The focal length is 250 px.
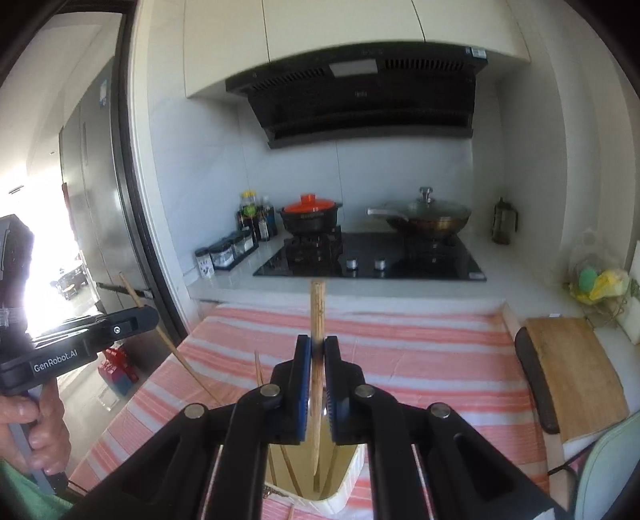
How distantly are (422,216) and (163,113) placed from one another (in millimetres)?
938

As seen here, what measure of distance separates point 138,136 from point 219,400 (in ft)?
2.59

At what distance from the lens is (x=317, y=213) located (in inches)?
32.22

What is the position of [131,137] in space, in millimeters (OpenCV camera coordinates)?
(-583, -440, 519)

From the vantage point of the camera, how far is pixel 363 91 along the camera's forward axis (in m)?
0.69

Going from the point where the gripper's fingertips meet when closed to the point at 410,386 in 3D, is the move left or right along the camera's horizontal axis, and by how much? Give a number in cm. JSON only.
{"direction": "right", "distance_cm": 17.9}

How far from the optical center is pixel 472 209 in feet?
2.99

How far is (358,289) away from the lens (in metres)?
0.66

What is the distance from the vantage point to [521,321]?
16.23 inches

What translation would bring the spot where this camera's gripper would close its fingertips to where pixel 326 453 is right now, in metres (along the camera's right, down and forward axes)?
(0.013, 0.188, 0.124)

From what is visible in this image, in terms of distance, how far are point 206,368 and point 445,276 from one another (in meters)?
0.68

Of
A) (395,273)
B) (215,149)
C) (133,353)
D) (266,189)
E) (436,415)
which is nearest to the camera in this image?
(436,415)

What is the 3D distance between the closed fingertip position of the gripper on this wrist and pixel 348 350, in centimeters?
42.6

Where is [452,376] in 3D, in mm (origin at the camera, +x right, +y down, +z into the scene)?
(272, 198, 406)

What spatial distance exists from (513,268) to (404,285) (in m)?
0.42

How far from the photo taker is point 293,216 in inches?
32.90

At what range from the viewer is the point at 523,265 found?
24.85 inches

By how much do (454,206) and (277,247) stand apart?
0.72m

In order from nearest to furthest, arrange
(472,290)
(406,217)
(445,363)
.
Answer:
(445,363) < (472,290) < (406,217)

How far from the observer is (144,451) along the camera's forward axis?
0.04 meters

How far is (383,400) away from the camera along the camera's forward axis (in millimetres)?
70

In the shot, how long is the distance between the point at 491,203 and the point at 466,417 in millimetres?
956

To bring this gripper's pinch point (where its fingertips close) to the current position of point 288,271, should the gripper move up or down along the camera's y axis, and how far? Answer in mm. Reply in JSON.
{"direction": "up", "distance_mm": 52}

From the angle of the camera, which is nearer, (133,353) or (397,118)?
(397,118)

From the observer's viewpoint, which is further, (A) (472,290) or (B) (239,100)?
(B) (239,100)

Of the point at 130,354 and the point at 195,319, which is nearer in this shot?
the point at 195,319

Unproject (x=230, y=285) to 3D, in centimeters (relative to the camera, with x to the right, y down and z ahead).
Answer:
(-28.0, 3.1, 77.5)
